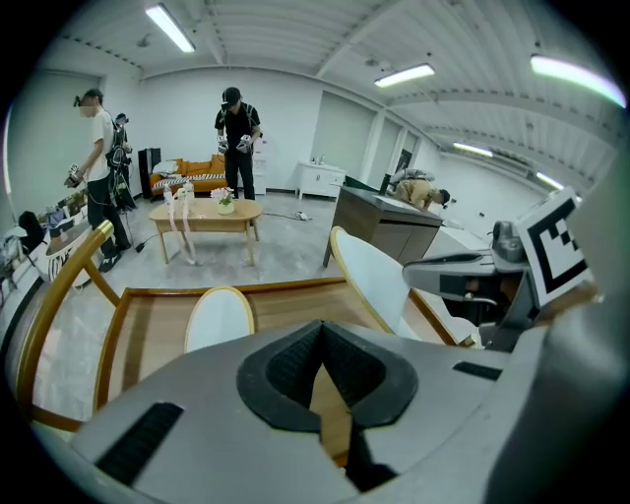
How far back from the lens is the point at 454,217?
4.03m.

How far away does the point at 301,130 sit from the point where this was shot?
2.63m.

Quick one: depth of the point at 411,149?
3.73m.

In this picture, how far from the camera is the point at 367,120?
2.96m.

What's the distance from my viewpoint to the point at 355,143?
3.24m.

